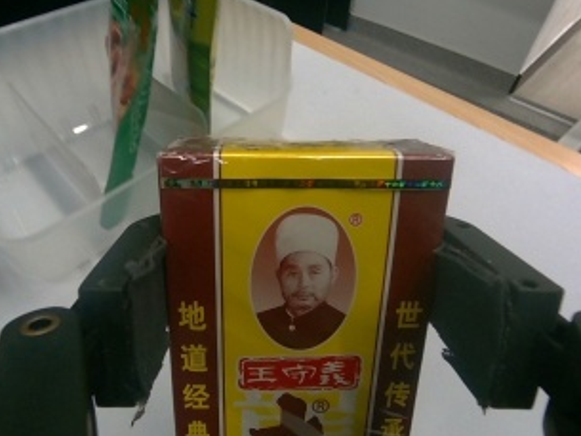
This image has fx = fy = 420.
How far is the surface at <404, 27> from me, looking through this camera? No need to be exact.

1.75 meters.

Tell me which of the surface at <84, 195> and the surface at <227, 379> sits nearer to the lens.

The surface at <227, 379>.

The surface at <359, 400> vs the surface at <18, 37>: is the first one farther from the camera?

No.

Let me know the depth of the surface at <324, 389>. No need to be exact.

0.09 meters.

